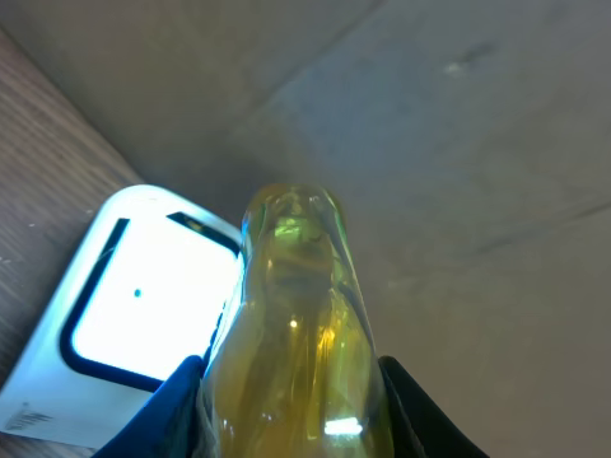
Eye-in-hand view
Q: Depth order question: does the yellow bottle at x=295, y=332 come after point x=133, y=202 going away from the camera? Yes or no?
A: no
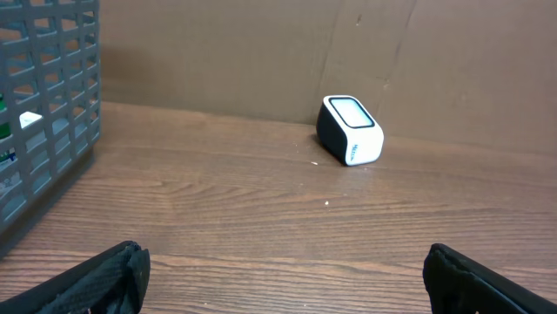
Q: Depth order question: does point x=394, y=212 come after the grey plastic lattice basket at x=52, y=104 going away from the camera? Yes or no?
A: yes
